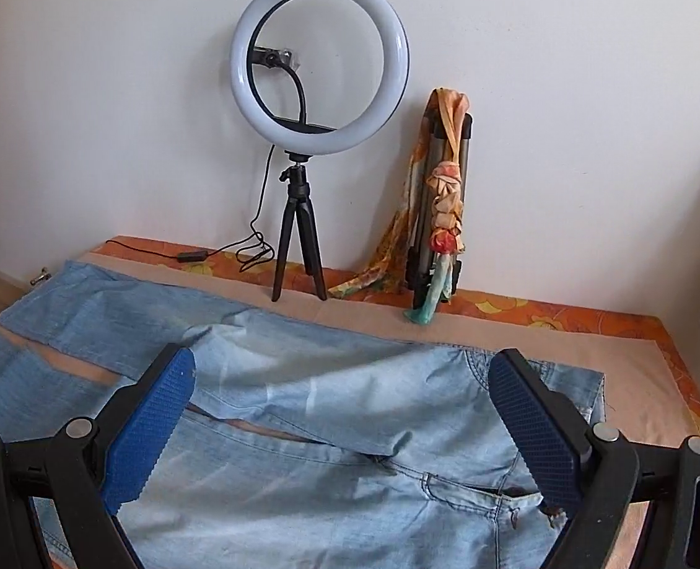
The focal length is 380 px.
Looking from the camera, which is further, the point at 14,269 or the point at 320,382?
the point at 14,269

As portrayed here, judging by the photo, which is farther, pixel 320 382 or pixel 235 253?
pixel 235 253

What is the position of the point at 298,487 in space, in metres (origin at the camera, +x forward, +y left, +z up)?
(0.323, 0.046, -0.192)

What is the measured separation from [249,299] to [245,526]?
14.35 inches

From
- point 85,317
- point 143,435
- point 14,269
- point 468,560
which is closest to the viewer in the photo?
point 143,435

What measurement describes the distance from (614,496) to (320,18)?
590mm

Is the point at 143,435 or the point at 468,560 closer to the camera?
the point at 143,435

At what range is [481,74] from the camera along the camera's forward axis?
45.0cm

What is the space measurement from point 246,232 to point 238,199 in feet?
0.210

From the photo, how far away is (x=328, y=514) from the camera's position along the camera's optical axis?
0.945 feet

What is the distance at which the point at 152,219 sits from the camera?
723 millimetres

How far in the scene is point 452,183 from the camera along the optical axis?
45.2 centimetres

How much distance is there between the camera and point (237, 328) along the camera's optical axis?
482 mm

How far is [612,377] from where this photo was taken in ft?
1.450

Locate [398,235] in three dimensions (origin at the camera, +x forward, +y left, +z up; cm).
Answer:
(56.6, -7.3, 7.2)

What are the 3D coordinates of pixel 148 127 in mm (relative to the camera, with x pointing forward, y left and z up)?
(613, 385, 291)

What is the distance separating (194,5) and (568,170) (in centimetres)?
65.4

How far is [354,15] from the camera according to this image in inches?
17.46

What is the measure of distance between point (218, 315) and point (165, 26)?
508mm

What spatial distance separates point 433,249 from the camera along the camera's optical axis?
1.627 feet

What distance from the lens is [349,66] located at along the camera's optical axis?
487 millimetres

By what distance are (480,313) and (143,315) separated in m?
0.498

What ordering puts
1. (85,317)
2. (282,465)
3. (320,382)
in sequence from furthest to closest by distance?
(85,317), (320,382), (282,465)
